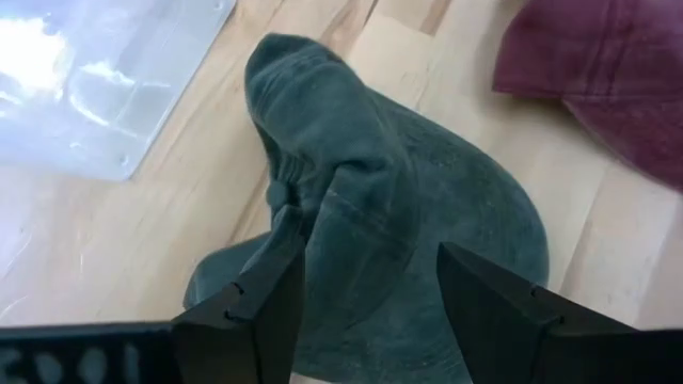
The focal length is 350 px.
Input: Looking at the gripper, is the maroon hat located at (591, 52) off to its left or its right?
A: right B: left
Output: A
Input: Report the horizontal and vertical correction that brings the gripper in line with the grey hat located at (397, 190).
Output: Right 1.1 cm and up 1.0 cm.
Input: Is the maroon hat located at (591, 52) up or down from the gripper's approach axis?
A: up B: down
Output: A
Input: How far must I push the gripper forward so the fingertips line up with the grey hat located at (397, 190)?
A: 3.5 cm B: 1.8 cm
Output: A
